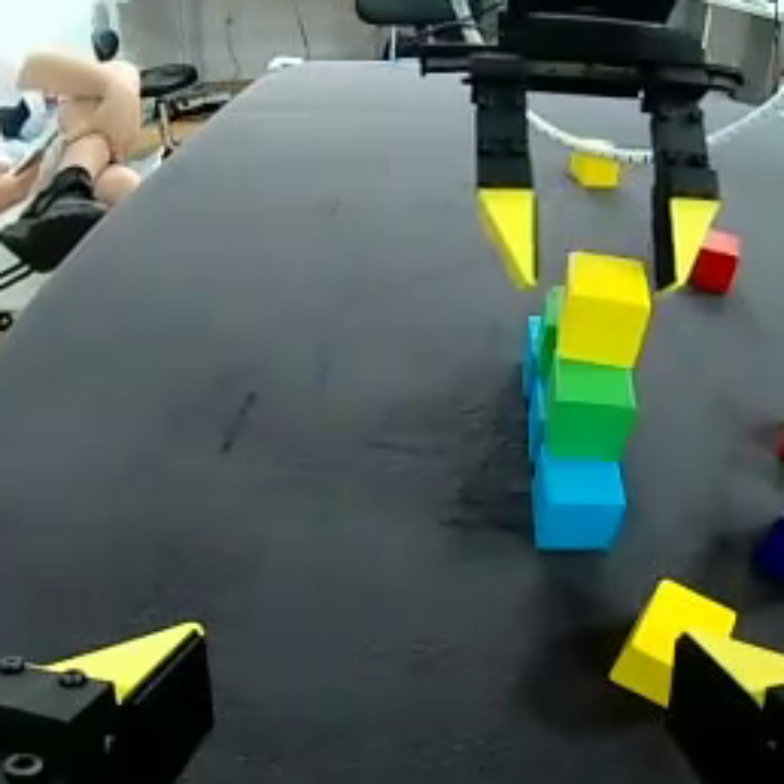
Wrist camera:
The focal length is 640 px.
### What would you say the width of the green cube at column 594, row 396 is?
31 millimetres

